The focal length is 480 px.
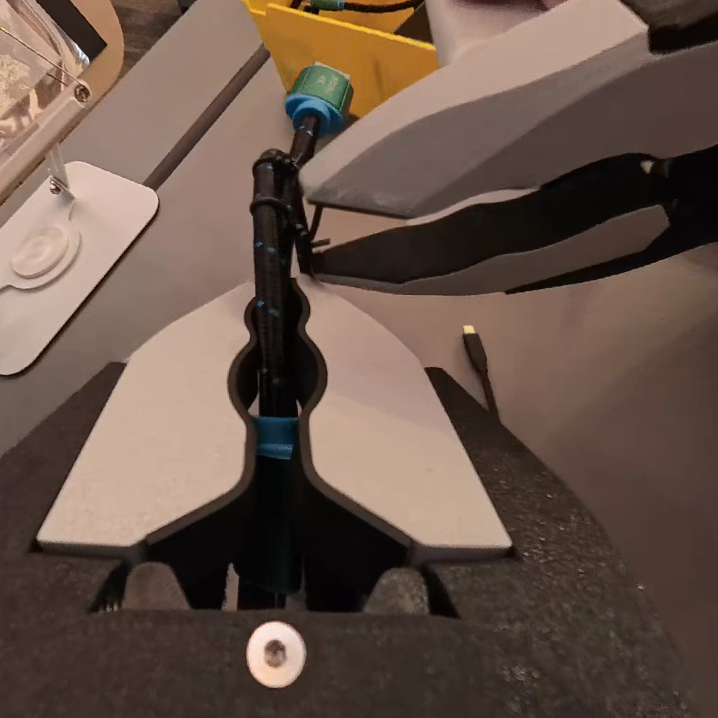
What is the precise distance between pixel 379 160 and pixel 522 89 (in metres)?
0.02

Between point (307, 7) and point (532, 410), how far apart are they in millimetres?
421

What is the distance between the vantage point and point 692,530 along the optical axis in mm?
300

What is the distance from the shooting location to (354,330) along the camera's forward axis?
0.349ft

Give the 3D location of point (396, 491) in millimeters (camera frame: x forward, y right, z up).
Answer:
(74, 4, -19)

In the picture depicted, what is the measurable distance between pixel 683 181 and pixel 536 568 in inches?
4.27

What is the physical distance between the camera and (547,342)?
1.142 feet

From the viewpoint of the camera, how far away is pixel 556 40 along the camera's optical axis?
0.08m

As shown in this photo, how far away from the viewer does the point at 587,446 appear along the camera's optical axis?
0.32 metres

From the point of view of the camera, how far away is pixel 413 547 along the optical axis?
0.07m

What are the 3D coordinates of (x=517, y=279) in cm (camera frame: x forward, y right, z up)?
(13.7, 4.1, 2.2)

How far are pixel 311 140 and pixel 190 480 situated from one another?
102mm

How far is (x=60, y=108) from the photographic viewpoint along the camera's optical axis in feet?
0.98

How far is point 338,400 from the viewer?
8.8 cm

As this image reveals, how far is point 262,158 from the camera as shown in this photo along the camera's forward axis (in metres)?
0.12

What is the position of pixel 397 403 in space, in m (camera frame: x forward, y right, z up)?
(0.090, 0.006, -0.008)

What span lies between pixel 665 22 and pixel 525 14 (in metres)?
0.03
